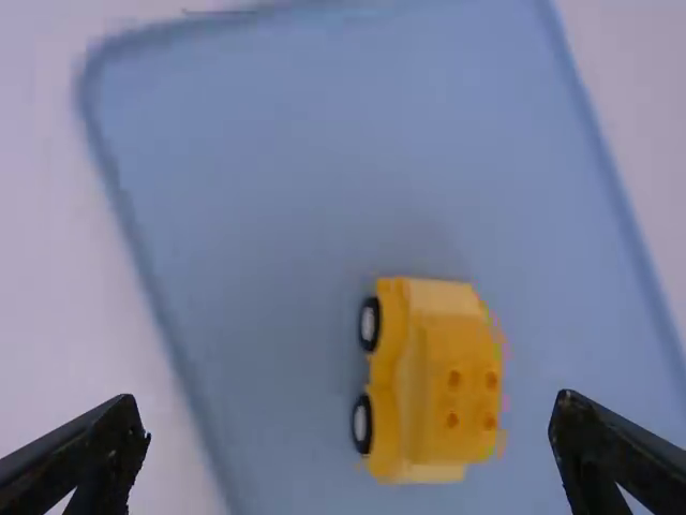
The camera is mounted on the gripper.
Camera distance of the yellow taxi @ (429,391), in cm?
About 17.0 centimetres.
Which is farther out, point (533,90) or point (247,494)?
Point (533,90).
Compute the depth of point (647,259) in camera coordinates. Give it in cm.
About 26.4 centimetres.
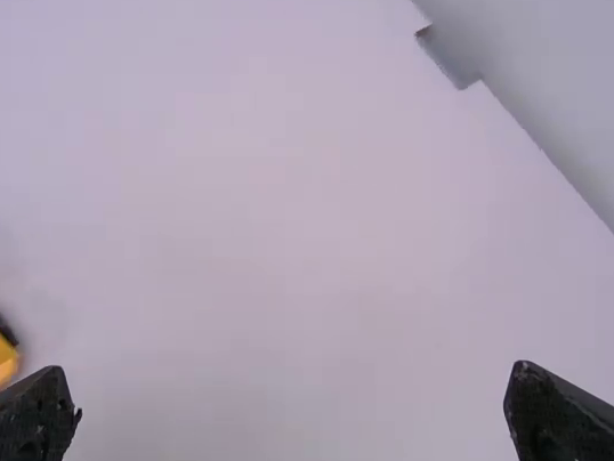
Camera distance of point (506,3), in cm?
About 37.0 centimetres.
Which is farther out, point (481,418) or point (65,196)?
Point (481,418).
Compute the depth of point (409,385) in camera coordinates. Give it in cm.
About 26.8 centimetres.
